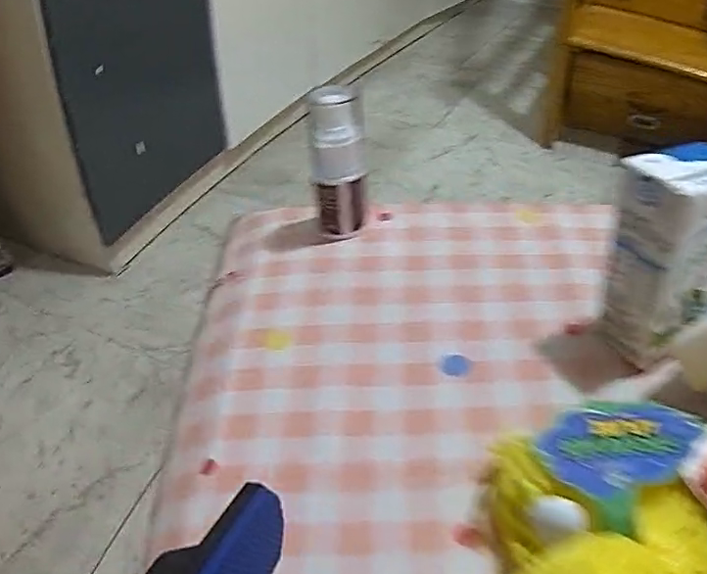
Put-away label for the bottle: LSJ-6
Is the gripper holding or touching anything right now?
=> Nothing that I can see.
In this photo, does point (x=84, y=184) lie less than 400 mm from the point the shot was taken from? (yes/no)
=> No
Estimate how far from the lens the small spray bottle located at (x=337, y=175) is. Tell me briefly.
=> The camera is 372 mm from the small spray bottle located at (x=337, y=175).
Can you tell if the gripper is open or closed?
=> Can't tell for sure; only one blue-and-black tip is clearly visible.
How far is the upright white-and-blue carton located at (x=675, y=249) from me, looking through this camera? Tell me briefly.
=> Depth: 242 mm.
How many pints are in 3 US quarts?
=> 3 US quarts is 6 US pints, since each quart holds 2 pints.
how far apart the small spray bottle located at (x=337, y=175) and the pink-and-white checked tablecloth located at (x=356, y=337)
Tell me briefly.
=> It comes to 106 mm.
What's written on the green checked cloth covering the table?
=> The checked cloth is pink and white, not green; no writing visible on it.
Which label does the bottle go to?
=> LSJ-6
